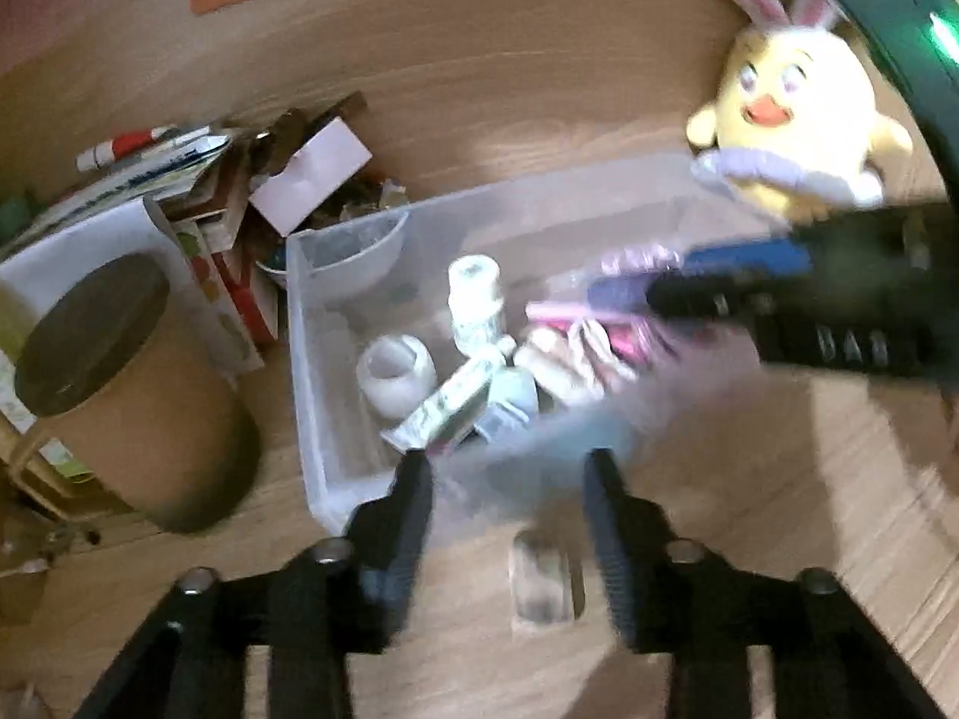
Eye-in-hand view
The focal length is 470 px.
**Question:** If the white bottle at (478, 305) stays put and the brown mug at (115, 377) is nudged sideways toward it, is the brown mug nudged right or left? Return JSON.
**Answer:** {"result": "right"}

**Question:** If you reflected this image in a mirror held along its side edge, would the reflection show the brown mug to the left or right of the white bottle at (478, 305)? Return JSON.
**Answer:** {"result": "right"}

